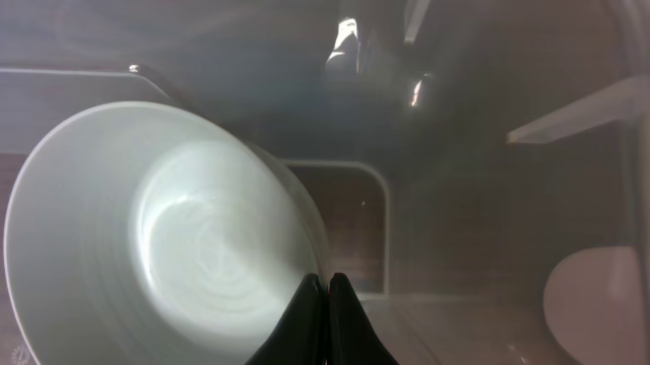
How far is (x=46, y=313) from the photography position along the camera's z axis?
11.7cm

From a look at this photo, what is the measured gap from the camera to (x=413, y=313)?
0.558ft

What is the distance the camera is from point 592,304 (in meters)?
0.168

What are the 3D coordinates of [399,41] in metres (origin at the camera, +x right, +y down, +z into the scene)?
(0.046, -0.083, 0.193)

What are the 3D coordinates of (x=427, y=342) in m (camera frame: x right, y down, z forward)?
(0.054, 0.083, 0.168)

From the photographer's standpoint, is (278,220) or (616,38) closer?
(278,220)

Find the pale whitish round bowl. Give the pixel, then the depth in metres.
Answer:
[163, 233], 0.136 metres

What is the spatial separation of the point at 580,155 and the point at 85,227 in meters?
0.242

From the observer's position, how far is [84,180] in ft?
0.409

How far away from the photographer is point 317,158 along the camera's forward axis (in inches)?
7.23

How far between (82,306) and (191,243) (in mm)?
45

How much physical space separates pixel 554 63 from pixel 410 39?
3.28 inches

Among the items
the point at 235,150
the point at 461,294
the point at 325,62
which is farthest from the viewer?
the point at 325,62

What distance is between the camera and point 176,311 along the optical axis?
0.442 ft

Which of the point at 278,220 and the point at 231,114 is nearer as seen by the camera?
the point at 278,220

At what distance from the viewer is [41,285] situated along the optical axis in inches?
4.65

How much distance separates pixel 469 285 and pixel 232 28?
0.650 ft

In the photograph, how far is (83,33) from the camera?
199 mm
